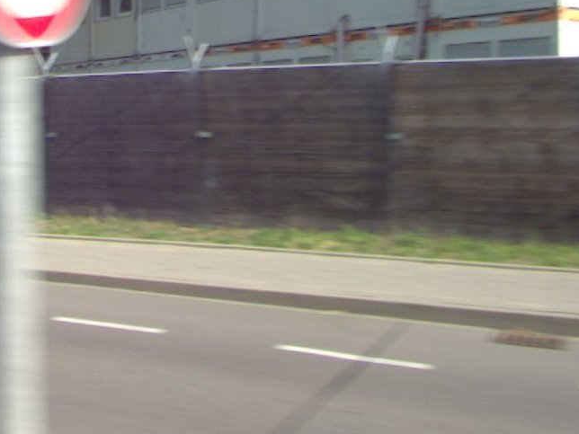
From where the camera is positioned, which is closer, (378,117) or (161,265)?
(161,265)

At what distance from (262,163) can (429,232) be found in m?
2.17

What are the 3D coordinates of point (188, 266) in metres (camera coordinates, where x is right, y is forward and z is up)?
(-1.07, 9.43, -0.51)

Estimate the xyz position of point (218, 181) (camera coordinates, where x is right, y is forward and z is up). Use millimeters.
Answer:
(-945, 11843, 441)

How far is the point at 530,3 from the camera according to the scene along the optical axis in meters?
16.5

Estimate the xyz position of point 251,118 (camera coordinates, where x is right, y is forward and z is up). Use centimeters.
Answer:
(-50, 1166, 123)

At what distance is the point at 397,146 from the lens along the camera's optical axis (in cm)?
1112

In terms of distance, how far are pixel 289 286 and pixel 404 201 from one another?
9.86 ft

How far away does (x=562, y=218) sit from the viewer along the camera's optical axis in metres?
10.7

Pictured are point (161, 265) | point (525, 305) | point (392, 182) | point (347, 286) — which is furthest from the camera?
point (392, 182)

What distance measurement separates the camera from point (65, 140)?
12578mm

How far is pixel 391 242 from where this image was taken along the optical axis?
10.6 meters

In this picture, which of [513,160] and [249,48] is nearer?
[513,160]

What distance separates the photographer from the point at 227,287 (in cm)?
847

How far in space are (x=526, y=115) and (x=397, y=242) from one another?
198 cm

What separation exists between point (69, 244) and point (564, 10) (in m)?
9.83

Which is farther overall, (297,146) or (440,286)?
(297,146)

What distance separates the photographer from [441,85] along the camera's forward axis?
1089 centimetres

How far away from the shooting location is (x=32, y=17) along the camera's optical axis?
8.21ft

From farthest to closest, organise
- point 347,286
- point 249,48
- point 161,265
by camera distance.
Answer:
point 249,48
point 161,265
point 347,286

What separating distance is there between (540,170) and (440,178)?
1.04m

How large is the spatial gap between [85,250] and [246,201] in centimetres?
238

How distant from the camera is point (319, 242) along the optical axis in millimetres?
10439
